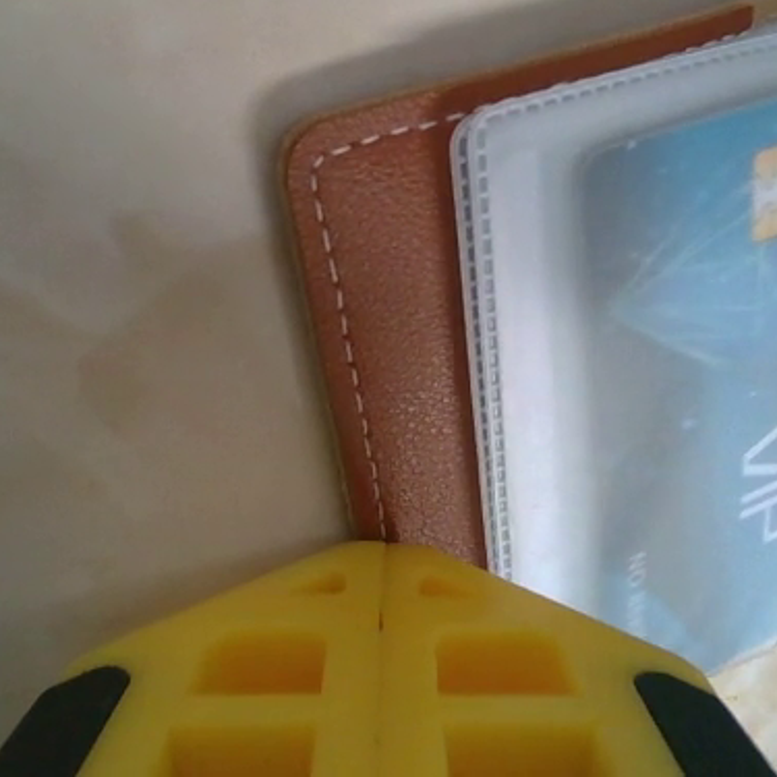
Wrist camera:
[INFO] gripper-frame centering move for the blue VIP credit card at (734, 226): Right 0.040 metres, then up 0.038 metres.
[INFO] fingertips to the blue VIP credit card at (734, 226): 0.057 metres.
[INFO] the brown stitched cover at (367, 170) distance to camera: 0.074 metres.
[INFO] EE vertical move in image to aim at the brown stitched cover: Up.
